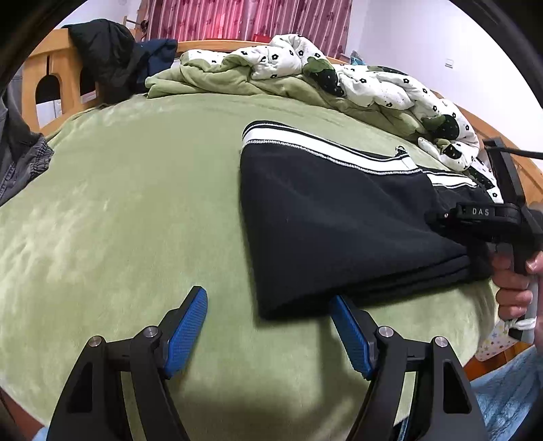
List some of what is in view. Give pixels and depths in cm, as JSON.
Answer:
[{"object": "green bed", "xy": [135, 210], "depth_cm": 15.8}]

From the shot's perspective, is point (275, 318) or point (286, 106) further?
point (286, 106)

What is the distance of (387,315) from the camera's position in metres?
0.13

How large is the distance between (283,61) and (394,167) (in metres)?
0.62

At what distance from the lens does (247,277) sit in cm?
13.3

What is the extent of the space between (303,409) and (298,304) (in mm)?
61

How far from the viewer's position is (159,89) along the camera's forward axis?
55.3 centimetres

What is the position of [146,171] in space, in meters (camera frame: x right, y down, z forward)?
(-0.142, -0.076, 0.206)

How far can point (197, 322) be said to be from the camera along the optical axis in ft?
0.31

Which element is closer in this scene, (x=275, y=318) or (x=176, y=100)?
(x=275, y=318)

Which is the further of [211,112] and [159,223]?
[211,112]

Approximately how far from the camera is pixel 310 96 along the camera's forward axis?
0.65 meters

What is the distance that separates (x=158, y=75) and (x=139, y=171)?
0.71 metres

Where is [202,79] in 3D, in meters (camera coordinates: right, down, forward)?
(-0.236, -0.562, 0.570)

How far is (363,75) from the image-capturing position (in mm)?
561

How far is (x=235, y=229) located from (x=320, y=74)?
2.512 feet

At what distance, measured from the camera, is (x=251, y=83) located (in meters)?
0.62

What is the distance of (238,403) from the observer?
0.08 metres
